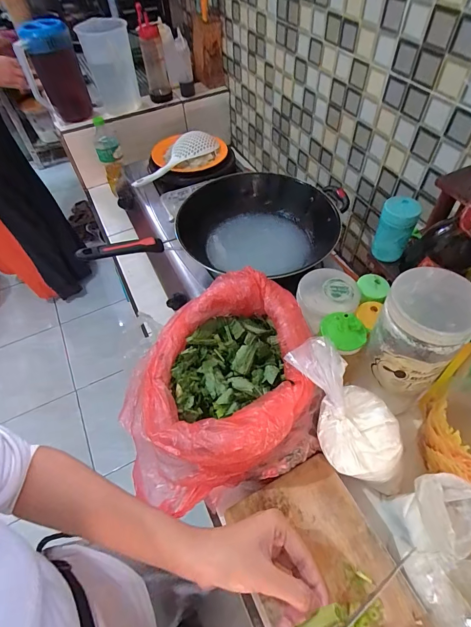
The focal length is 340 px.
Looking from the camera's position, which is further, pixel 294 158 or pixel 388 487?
pixel 294 158

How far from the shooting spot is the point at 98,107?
1087 mm

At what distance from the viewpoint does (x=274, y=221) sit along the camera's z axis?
2.658ft

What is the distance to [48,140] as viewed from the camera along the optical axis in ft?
7.667

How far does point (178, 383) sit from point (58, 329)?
1.485 metres

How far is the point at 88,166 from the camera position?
3.606ft

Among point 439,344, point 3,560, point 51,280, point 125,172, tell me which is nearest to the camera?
point 3,560

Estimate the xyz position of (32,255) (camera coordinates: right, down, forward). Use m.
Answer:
(-0.920, -0.265, 1.547)

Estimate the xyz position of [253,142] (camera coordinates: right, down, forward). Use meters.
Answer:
(0.061, -0.585, 1.149)

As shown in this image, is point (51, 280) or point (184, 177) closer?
point (184, 177)

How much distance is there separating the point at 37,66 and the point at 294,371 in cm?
107.3

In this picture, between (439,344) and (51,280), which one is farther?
(51,280)

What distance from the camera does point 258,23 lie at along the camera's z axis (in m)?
0.861

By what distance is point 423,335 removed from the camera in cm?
33.2

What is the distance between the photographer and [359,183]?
2.512 ft

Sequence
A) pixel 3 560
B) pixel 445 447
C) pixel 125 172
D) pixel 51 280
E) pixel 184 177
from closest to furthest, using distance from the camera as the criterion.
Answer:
pixel 3 560
pixel 445 447
pixel 184 177
pixel 125 172
pixel 51 280

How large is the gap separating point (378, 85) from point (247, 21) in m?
0.539

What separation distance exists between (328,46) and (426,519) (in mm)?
847

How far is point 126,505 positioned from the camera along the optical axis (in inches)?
12.42

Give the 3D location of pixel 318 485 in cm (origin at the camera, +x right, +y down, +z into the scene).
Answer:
(9.4, 19.4, 38.4)

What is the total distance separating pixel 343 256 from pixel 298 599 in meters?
0.789

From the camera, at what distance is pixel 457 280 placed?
356 mm

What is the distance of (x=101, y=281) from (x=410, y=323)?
5.442 ft
